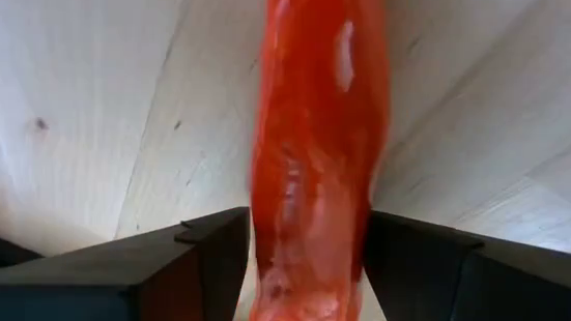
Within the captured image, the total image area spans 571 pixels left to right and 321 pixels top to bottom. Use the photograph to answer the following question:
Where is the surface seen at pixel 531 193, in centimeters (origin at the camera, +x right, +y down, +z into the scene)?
(6.0, 0.8, 8.3)

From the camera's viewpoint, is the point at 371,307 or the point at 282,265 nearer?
the point at 282,265

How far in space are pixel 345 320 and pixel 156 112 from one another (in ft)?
0.244

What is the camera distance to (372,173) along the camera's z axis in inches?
2.94

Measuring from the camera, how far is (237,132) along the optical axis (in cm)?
8.4

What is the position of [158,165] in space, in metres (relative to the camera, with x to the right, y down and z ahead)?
(-0.037, 0.001, 0.096)

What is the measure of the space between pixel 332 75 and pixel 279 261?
4.9 cm

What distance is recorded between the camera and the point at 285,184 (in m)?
0.075

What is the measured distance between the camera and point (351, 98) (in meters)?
0.064

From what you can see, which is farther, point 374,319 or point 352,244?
point 374,319

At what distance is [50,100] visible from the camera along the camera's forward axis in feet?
0.279

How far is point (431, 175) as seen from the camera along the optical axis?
8.3cm

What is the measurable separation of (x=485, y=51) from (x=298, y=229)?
0.171ft

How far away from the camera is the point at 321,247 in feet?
0.267

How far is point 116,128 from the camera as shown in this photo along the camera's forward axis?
8.8 centimetres

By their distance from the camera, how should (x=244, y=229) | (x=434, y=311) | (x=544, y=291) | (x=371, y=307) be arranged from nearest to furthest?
(x=544, y=291)
(x=434, y=311)
(x=244, y=229)
(x=371, y=307)

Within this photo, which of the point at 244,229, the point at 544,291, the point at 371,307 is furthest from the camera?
the point at 371,307

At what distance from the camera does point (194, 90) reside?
7.7 cm

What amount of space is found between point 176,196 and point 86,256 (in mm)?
54

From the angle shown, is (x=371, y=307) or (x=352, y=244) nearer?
(x=352, y=244)

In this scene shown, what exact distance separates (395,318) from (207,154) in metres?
0.062

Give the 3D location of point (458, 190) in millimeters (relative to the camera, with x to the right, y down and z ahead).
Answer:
(43, 7, 85)

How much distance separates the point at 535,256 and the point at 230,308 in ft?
0.204
